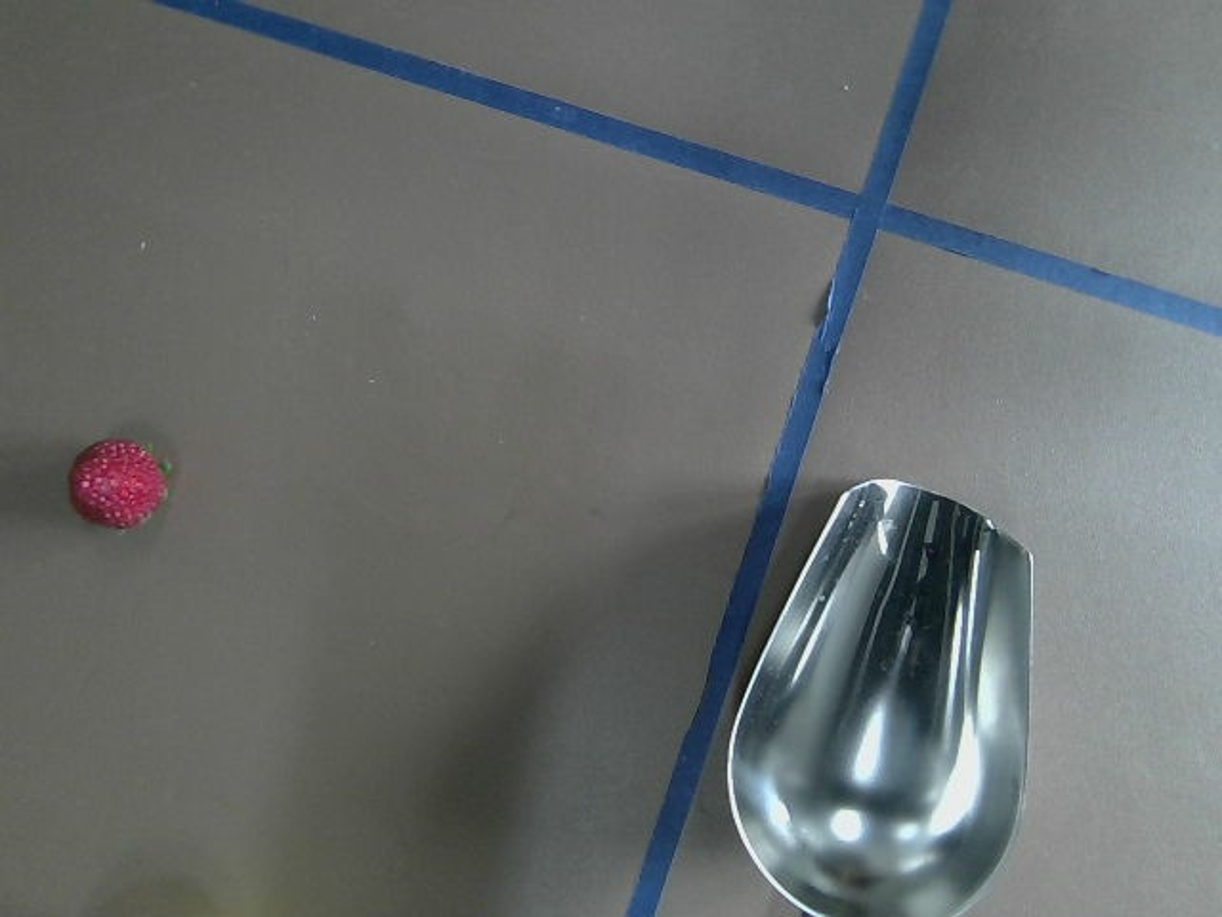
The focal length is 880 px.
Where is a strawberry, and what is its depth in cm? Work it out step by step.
Pixel: (117, 486)
Edge pixels: (83, 518), (150, 451)
Apparent size = sqrt((150 - 83)**2 + (518 - 451)**2) = 95 px
True size ~ 3.2 cm
Depth = focal length * true size / apparent size = 880 * 3.2 / 95 = 29.6 cm
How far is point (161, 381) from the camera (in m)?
0.332
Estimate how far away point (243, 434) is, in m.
0.331
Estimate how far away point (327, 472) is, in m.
0.330
